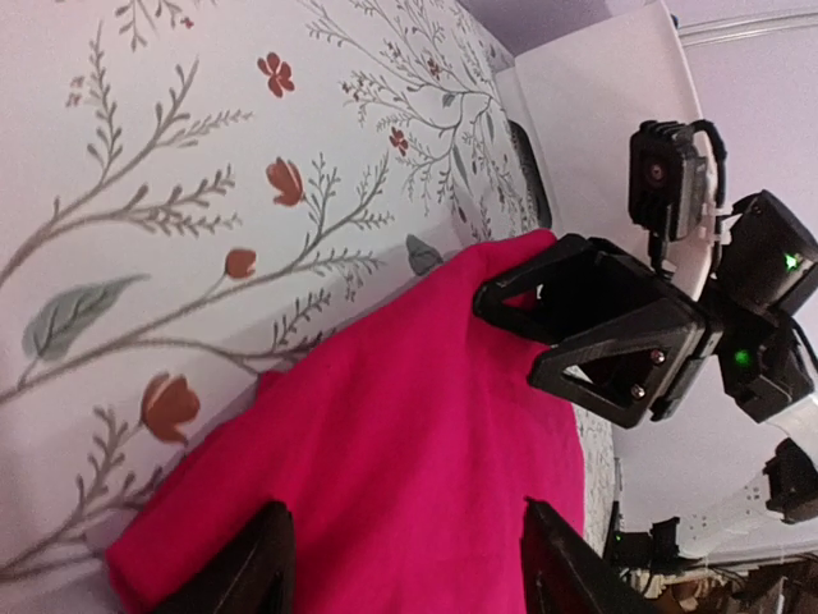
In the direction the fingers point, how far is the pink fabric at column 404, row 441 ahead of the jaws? 0.041m.
